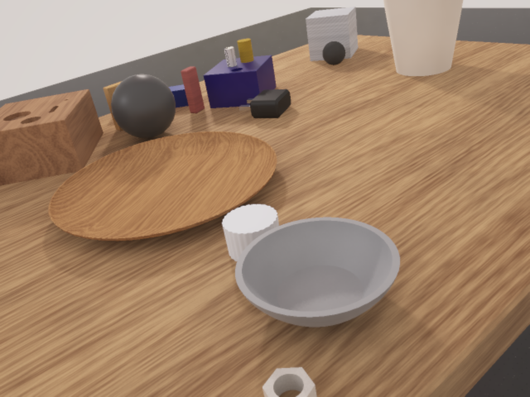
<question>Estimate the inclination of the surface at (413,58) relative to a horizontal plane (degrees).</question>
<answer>82</answer>
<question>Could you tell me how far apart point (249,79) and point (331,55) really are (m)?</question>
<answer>0.157</answer>
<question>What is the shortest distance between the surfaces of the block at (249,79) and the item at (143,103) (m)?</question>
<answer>0.056</answer>
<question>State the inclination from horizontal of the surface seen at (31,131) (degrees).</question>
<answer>89</answer>
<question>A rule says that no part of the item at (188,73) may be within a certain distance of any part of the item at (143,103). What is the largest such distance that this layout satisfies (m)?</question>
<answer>0.035</answer>
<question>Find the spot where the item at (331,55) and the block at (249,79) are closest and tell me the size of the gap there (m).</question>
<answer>0.090</answer>
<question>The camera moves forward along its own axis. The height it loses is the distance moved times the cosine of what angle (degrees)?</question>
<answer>62</answer>
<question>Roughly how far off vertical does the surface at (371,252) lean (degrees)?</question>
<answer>37</answer>
